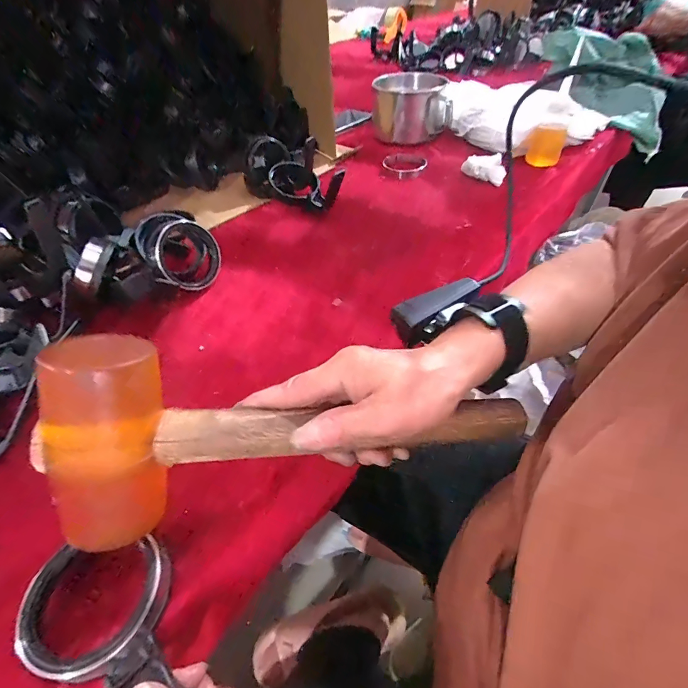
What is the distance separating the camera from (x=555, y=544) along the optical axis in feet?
0.62

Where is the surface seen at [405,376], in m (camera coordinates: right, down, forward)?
(0.035, 0.019, 0.210)

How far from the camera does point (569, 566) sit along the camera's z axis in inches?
7.07

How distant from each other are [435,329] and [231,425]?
162mm

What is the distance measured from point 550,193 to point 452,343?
0.59m

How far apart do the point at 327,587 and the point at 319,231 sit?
71.7 centimetres

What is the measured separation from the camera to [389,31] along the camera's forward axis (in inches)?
65.02

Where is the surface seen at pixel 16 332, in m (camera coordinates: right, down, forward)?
(-0.286, -0.010, 0.326)

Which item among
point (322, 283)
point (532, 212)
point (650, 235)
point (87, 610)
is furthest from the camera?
point (532, 212)

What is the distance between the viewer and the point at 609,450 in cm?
19.2

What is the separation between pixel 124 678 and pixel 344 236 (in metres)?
0.52

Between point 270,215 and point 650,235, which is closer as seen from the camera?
point 650,235

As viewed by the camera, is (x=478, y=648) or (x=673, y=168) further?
(x=673, y=168)

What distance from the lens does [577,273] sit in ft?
0.87

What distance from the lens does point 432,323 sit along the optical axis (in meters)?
0.28

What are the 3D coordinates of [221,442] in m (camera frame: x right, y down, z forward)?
(-0.068, 0.055, 0.208)

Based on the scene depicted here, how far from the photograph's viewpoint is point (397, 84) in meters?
0.72

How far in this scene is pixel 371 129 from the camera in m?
0.73

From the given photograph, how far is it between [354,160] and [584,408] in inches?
23.02

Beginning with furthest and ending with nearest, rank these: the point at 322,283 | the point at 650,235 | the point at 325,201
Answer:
the point at 322,283 > the point at 325,201 > the point at 650,235

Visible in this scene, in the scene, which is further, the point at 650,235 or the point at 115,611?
the point at 650,235

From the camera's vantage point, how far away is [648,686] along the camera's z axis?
0.14 metres

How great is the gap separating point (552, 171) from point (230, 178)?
1.728 ft
